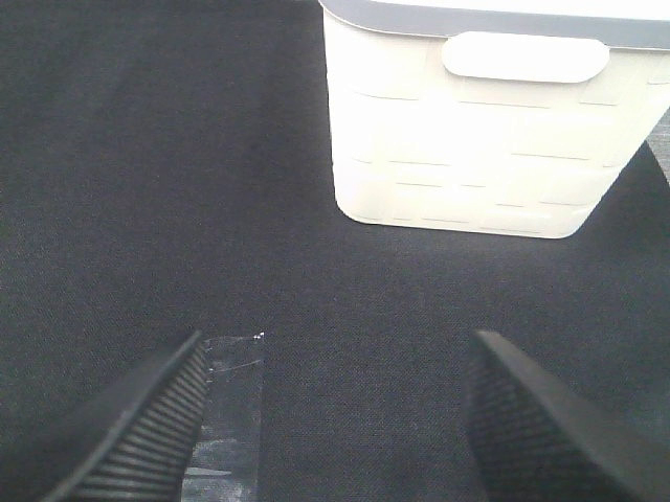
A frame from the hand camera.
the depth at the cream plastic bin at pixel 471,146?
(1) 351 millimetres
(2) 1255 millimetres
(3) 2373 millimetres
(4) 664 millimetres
(1)
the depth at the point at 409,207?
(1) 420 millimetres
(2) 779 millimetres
(1)
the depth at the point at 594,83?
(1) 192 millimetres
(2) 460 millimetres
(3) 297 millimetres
(3)
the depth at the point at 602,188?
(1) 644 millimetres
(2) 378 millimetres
(2)
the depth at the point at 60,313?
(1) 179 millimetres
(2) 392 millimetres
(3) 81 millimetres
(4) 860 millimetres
(2)
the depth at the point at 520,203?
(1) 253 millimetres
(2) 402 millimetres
(2)
